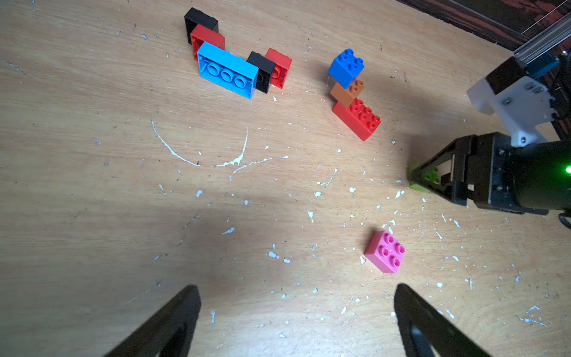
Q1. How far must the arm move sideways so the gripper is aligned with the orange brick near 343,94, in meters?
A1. right: 0.068m

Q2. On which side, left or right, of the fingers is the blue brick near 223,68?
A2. left

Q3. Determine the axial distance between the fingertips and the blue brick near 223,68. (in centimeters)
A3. 20.0cm

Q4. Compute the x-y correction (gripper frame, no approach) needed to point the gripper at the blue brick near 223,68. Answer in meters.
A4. left: 0.080m; up: 0.092m

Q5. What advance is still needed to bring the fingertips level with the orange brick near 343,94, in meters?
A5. 0.221m

